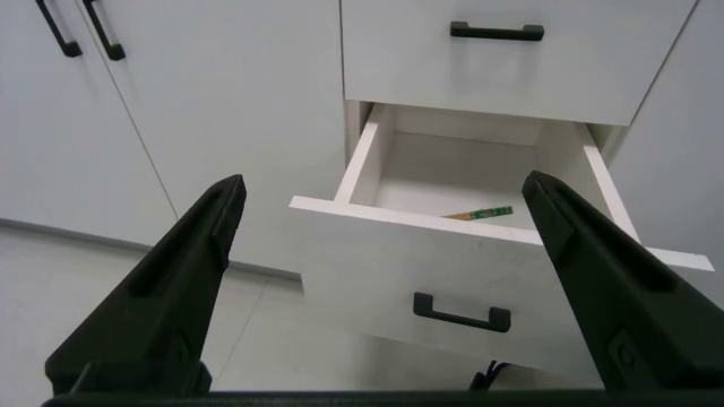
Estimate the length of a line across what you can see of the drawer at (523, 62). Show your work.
Physical span: about 37.0 cm
Opposite edges: (344, 62), (662, 62)
Apparent span = 662 - 344 = 318 px
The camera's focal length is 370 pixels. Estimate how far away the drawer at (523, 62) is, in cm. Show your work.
Distance from the camera = focal length * physical span / apparent span = 370 * 37.0 / 318 = 43.1 cm
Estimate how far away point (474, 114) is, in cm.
70.6
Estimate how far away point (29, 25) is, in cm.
56.1
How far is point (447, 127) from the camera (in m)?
0.73
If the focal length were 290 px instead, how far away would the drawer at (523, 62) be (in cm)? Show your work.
Distance from the camera = focal length * physical span / apparent span = 290 * 37.0 / 318 = 33.7 cm
